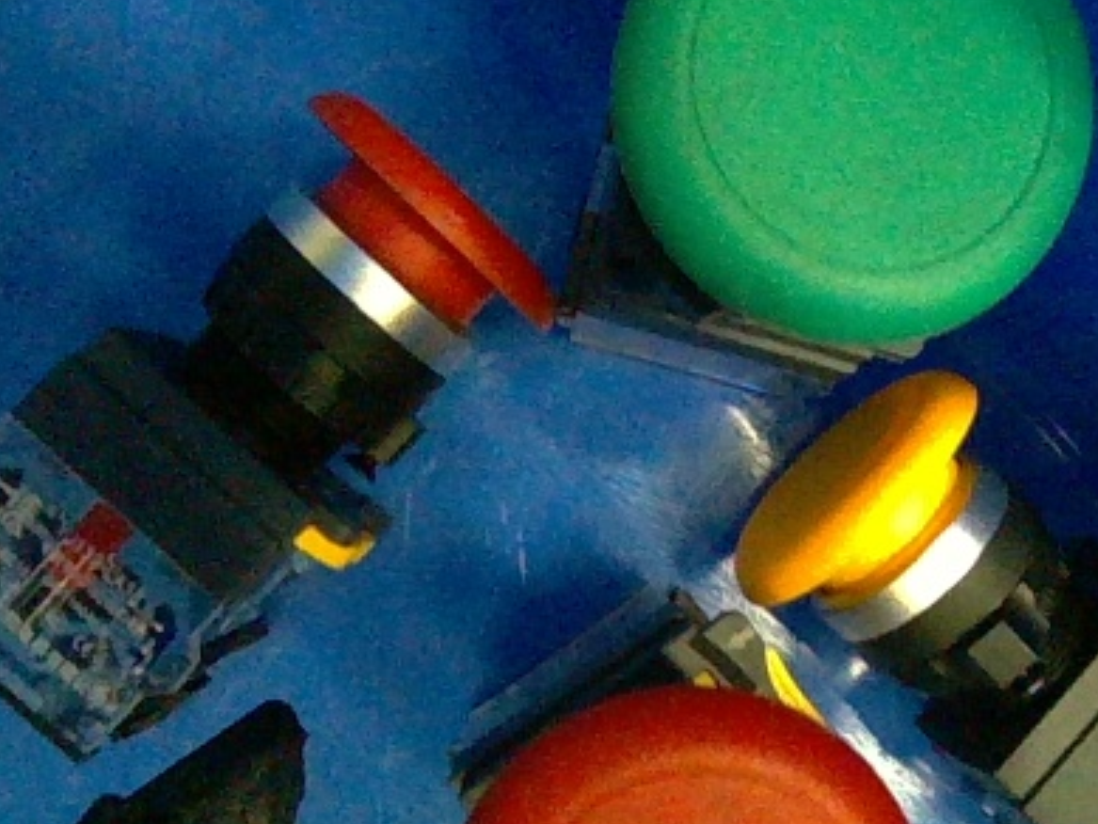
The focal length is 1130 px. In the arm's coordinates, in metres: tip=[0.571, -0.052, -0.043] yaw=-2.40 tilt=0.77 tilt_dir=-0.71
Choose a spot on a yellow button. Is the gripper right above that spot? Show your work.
Yellow button: at (879, 483)
Where the gripper would land: (760, 750)
Error right in the picture ≈ 0.013 m
Error up in the picture ≈ 0.030 m
Picture right, in the arm's axes = (cos(yaw), sin(yaw)) = (cos(-2.40), sin(-2.40)) = (-0.737, -0.675)
Picture up, in the arm's axes = (-sin(yaw), cos(yaw)) = (0.675, -0.737)
Move = error right × picture right + error up × picture up = 0.013 × (-0.737, -0.675) + 0.030 × (0.675, -0.737) = (0.011, -0.031) m
Goal = tip + move = (0.571, -0.052) + (0.011, -0.031) = (0.582, -0.083) m
Distance to move = √(0.011² + (-0.031)²) = 0.033 m
Lined up (within 0.02 m)? 0.033 ≥ 0.02, so no
